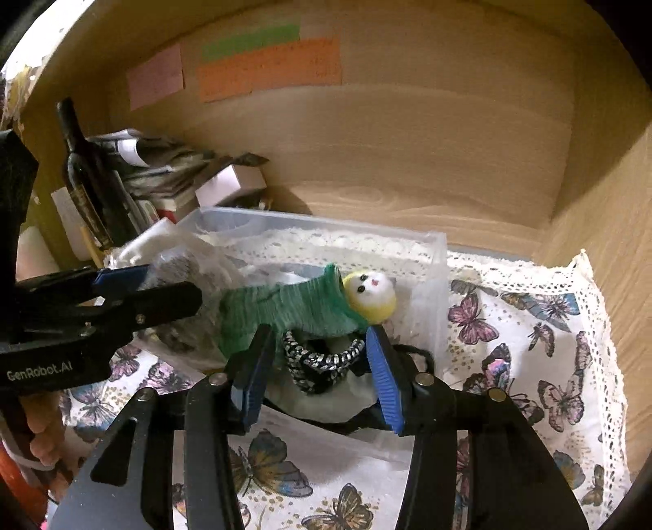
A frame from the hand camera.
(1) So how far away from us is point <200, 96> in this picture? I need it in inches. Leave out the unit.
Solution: 10.3
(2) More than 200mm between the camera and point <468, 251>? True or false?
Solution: true
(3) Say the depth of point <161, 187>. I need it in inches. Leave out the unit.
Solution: 9.9
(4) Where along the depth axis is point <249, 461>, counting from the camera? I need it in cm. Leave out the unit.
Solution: 12.6
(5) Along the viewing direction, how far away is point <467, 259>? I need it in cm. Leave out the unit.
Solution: 25.3
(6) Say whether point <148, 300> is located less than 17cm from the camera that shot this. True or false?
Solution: true
